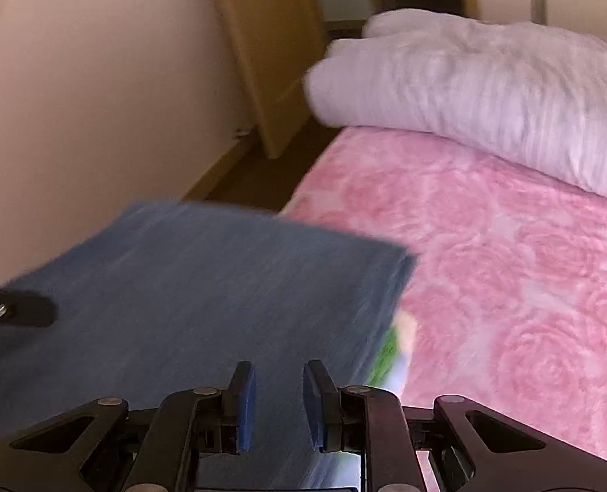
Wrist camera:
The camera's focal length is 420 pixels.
What is the depth value of the spot at pixel (296, 483)? No need to be exact. Don't use digits. Sixteen centimetres.
Which of the spot at pixel (423, 242) and the spot at pixel (34, 164) is the camera farther from? The spot at pixel (34, 164).
From the camera's point of view, is the spot at pixel (283, 450) or the spot at pixel (324, 262) farther away? The spot at pixel (324, 262).
What's the z-distance of the spot at pixel (443, 94) from the camera? No need to be exact. Don't use digits. Sixty-two centimetres.
Let me know the depth of the spot at pixel (126, 133). No need to be exact. Don't use digits. One hundred thirty-two centimetres.
Let me check the distance from the spot at pixel (34, 164) to the spot at pixel (296, 483). No need to be exact. Don't use digits. One hundred twenty-one centimetres.
